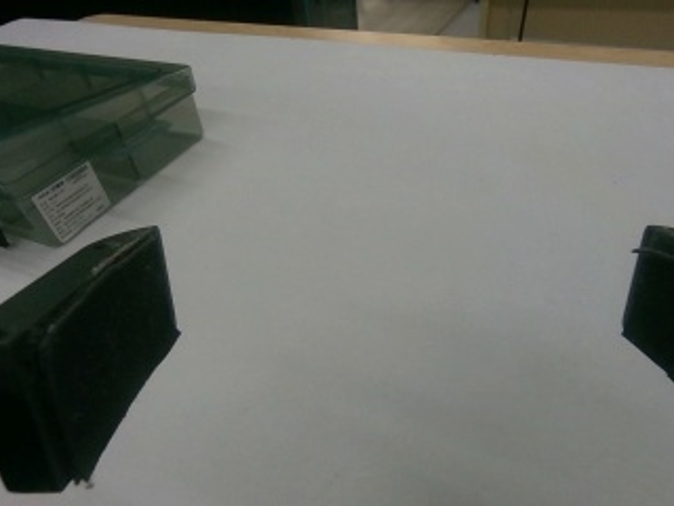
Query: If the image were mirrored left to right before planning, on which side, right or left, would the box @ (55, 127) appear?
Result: right
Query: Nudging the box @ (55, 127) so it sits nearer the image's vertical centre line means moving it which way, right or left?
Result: right
